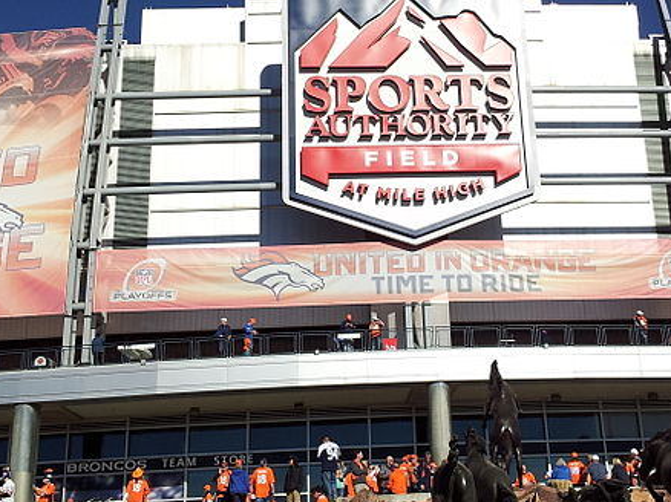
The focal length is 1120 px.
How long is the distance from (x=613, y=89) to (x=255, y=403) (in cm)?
1846

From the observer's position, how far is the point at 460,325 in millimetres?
40854

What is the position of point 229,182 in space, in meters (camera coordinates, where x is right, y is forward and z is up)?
(-3.88, 41.03, 2.50)

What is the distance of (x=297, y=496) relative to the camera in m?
27.6

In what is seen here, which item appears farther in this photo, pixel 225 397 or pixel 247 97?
pixel 247 97

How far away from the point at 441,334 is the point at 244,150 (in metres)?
11.7

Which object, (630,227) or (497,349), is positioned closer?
(497,349)

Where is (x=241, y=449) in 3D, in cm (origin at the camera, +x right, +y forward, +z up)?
(-315, 3824, -664)

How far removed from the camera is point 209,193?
139ft

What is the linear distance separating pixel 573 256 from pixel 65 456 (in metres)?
18.5

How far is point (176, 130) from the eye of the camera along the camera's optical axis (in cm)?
4399

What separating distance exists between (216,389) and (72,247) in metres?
7.76

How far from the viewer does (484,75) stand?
135 feet

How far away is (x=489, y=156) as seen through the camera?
39985 mm

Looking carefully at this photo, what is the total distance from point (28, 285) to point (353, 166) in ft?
38.7

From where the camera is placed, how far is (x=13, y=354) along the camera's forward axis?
36.6 meters

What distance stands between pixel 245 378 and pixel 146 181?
1101 cm

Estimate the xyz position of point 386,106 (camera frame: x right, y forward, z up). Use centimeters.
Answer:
(187, 4064, 528)

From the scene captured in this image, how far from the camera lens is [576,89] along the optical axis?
43.0m

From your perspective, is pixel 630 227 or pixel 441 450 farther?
pixel 630 227

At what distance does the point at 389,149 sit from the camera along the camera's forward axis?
3994cm
